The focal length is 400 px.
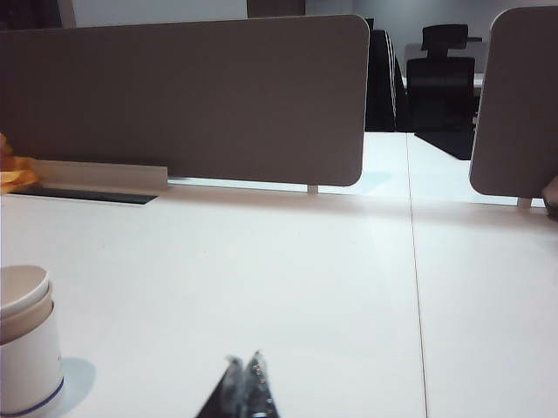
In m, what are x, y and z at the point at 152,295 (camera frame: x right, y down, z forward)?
(-0.165, 0.110, 0.496)

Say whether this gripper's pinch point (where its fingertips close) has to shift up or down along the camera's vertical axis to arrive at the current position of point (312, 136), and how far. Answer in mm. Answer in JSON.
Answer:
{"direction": "up", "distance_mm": 180}

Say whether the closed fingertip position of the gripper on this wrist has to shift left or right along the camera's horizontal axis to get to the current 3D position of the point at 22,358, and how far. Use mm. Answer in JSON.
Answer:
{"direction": "left", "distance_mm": 188}

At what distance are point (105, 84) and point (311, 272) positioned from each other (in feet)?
2.066

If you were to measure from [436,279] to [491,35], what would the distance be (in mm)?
428

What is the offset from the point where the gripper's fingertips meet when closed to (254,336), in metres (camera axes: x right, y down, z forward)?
(-0.023, 0.099, 0.323)

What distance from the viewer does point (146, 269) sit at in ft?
1.824

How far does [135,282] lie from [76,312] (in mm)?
79

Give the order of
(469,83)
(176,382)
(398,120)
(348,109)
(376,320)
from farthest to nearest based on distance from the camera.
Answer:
1. (398,120)
2. (469,83)
3. (348,109)
4. (376,320)
5. (176,382)

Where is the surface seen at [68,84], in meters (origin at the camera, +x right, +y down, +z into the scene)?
(-0.471, -0.271, 0.871)

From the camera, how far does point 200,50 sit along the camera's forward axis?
30.49 inches

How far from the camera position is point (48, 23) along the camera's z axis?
2.246 meters

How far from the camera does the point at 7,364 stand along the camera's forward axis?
0.962 ft

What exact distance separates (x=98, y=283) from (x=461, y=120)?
8.878 ft

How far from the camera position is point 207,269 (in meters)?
0.552

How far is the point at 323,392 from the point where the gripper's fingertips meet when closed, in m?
0.284

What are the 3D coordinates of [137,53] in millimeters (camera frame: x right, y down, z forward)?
(-297, -313, 807)

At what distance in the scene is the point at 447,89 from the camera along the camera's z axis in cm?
270.1

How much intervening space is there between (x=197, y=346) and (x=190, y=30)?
0.607 m

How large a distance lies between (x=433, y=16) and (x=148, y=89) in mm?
3214

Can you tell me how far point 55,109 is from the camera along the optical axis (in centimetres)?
90.4

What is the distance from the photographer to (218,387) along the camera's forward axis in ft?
1.152

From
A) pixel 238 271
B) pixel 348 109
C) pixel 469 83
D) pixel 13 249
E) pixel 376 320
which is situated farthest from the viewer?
pixel 469 83

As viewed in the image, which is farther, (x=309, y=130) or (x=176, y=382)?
(x=309, y=130)

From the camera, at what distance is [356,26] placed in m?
0.695

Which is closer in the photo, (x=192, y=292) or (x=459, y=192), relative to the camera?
(x=192, y=292)
